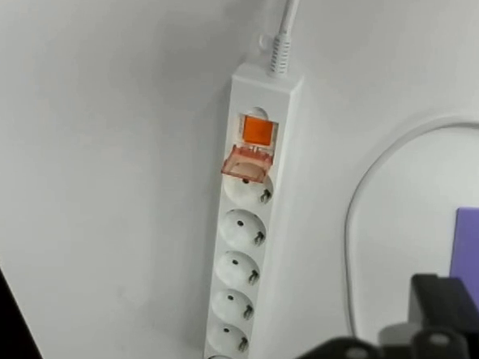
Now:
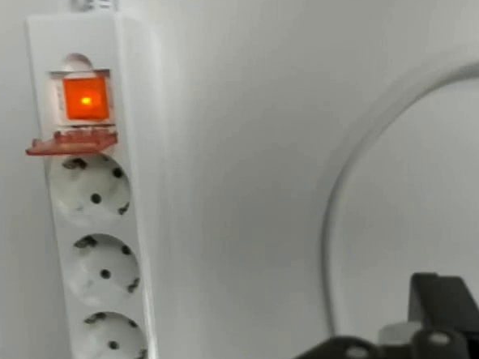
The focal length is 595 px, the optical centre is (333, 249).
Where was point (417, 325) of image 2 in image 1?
on the gripper
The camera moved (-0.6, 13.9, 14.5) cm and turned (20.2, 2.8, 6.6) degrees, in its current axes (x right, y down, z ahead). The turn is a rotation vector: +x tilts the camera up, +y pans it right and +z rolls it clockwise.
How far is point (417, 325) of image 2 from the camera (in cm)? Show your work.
Same point in image 1: it moves with the camera, so can't triangulate
Depth by eye ≈ 14.9 cm
